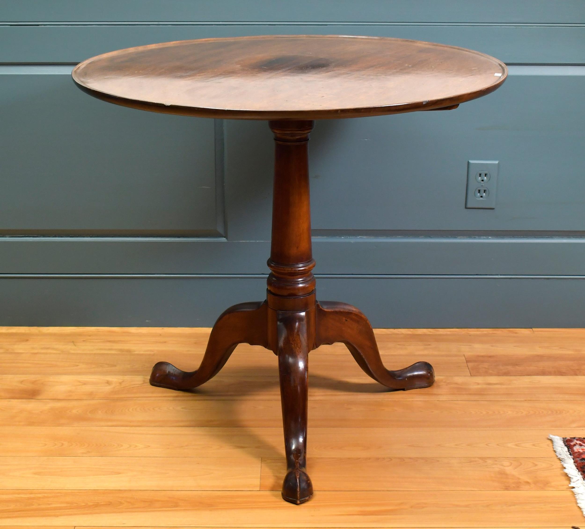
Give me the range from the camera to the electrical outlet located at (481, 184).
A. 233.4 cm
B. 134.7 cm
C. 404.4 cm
A
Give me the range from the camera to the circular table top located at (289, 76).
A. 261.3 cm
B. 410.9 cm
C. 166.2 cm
C
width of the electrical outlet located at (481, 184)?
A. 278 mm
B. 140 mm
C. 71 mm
C
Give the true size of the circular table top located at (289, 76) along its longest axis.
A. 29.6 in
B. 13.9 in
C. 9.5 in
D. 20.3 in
A
